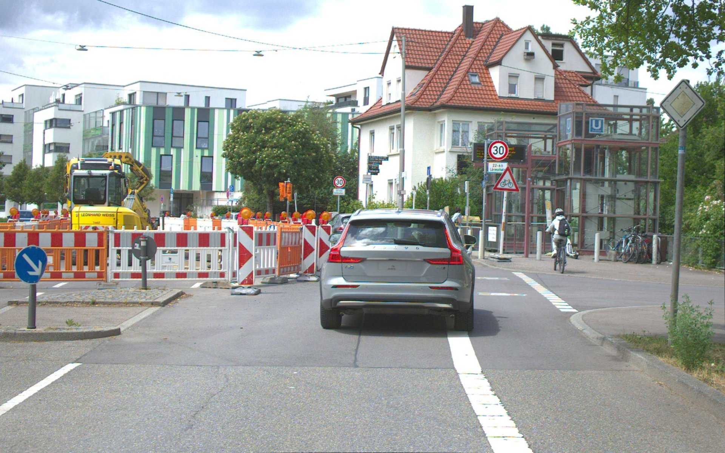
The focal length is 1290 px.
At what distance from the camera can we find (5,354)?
12.9 metres

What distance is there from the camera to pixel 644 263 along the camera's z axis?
38533 mm

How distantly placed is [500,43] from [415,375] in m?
65.1

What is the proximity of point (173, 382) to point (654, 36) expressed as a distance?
25.0 ft

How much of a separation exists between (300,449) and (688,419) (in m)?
3.13

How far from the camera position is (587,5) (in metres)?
14.9

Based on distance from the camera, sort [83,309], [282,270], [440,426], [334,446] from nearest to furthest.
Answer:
[334,446] < [440,426] < [83,309] < [282,270]

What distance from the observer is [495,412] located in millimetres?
9638

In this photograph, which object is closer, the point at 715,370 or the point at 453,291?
the point at 715,370

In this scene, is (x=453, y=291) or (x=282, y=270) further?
(x=282, y=270)

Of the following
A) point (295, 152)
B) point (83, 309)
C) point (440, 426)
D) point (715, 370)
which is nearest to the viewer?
point (440, 426)

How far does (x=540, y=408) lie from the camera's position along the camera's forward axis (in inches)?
389

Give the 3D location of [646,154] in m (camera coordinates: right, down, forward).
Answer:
(9.38, -2.18, 42.35)

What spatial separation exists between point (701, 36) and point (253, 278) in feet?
29.9

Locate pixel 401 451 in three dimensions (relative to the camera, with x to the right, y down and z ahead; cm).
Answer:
(26, 143, 811)

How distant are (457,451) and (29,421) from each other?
10.00ft

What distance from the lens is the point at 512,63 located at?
72.2 m

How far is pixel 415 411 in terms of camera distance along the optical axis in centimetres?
973

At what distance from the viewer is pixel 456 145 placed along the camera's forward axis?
71.0 metres

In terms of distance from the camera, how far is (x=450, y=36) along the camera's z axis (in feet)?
255

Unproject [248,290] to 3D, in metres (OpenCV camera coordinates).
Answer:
(-1.88, 1.14, 21.77)

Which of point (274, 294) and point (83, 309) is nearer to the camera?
point (83, 309)

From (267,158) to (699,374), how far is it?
62.5m
